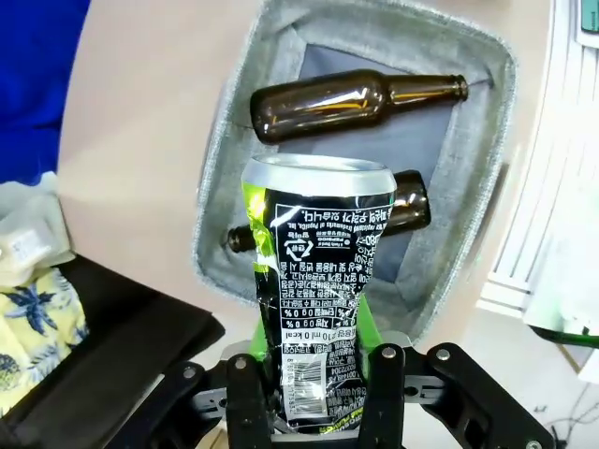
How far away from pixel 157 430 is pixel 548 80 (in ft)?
1.877

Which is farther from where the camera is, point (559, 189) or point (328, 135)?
point (559, 189)

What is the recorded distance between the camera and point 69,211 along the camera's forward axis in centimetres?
43.7

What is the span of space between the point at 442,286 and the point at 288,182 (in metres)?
0.216

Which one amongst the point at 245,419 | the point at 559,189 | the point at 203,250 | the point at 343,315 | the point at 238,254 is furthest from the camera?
the point at 559,189

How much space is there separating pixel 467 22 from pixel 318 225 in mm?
229

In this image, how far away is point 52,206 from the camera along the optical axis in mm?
427

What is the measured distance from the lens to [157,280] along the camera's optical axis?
41.9 centimetres

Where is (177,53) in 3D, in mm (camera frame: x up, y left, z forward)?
(207, 144, 342)

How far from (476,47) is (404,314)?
261mm

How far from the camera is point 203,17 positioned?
325 millimetres

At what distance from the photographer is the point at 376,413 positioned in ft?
0.261

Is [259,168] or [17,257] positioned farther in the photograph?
[17,257]

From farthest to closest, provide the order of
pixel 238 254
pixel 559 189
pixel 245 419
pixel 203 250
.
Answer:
pixel 559 189, pixel 238 254, pixel 203 250, pixel 245 419

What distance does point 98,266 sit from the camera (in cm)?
49.7

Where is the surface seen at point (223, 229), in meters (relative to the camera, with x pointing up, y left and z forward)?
(0.001, 0.077, 0.335)

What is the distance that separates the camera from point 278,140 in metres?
0.298

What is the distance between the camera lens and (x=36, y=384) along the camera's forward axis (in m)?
0.318

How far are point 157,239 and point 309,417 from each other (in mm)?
349

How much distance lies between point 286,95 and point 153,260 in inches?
10.79

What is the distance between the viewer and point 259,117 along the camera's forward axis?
0.286 metres

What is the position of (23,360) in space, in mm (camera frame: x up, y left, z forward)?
(-174, 368, 317)

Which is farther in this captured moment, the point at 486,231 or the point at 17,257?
the point at 17,257
